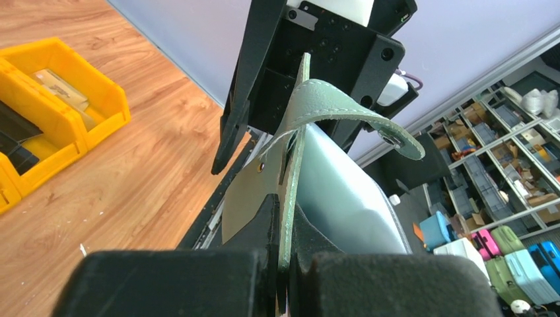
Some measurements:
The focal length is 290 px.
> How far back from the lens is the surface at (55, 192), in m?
0.443 m.
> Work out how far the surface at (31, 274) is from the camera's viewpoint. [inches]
14.7 in.
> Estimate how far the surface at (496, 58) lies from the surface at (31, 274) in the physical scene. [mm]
1039 mm.
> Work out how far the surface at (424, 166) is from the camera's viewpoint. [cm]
248.8 cm.
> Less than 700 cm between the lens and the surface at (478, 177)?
Yes.
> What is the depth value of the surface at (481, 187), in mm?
4450 mm.
